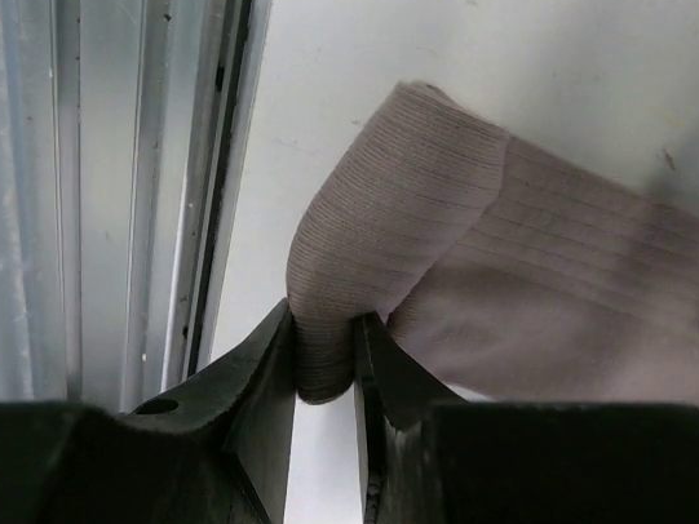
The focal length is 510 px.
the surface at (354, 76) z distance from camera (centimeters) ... 13.5
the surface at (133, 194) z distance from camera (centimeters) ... 17.0
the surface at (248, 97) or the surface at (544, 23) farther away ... surface at (248, 97)
